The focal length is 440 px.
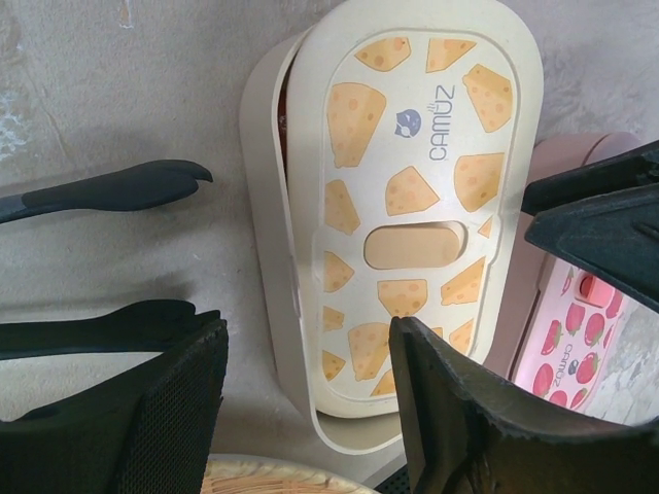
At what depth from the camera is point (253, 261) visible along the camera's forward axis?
0.673ft

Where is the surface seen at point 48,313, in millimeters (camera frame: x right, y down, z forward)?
(-105, 25, 167)

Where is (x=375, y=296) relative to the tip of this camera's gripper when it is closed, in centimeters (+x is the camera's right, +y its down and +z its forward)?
(2.4, -0.4, 4.4)

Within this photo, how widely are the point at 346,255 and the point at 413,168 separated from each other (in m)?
0.044

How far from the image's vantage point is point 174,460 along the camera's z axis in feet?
0.322

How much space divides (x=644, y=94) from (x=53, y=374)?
435mm

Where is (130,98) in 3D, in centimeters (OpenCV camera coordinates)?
(-7.4, -5.5, 16.6)

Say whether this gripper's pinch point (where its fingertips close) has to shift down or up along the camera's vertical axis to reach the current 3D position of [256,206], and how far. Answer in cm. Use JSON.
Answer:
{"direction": "up", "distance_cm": 4.3}

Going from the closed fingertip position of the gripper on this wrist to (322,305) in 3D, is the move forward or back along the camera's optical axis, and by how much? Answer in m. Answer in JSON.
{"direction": "forward", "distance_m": 0.038}

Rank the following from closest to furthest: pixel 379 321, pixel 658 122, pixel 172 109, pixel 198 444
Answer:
pixel 198 444, pixel 172 109, pixel 379 321, pixel 658 122

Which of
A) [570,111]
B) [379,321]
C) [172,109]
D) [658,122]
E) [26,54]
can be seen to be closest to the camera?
[26,54]

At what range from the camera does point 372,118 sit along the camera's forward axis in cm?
16.0

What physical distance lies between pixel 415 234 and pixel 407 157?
1.28 inches

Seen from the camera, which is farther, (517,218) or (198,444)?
(517,218)

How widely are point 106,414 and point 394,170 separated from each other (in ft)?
0.424

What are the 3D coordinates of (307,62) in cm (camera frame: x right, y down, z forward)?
(-0.7, -6.2, 14.8)

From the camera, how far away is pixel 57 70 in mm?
153

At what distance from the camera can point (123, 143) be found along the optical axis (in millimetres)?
168

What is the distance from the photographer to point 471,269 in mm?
198

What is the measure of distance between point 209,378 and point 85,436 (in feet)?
0.199

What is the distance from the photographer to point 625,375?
43.6cm

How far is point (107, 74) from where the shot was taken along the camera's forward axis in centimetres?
16.1

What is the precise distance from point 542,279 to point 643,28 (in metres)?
0.234

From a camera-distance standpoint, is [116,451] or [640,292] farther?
[640,292]

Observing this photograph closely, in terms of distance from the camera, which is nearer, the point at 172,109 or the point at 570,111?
the point at 172,109

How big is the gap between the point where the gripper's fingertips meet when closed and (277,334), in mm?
54

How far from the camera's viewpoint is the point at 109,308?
17.8 centimetres
